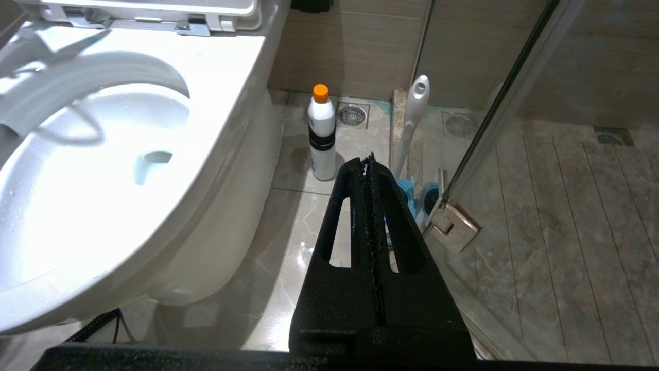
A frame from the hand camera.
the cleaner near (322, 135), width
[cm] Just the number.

6.1

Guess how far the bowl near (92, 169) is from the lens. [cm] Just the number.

59.3

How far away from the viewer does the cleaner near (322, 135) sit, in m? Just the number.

0.749

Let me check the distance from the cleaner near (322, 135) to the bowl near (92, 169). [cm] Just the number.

44.4

